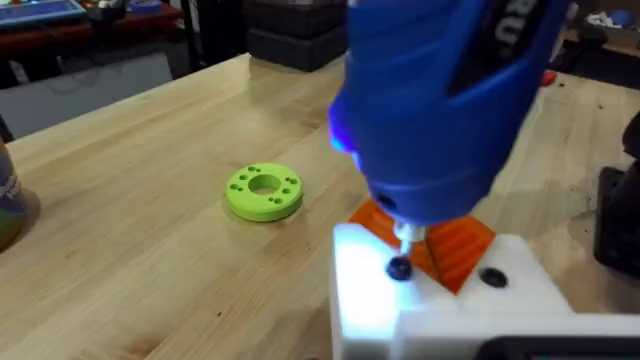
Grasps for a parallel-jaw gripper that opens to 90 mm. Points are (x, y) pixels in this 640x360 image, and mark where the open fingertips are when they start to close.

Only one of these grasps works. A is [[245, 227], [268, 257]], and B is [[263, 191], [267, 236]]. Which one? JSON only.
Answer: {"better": "B", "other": "misses"}

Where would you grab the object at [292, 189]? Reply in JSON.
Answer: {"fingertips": [[222, 206], [302, 210]]}

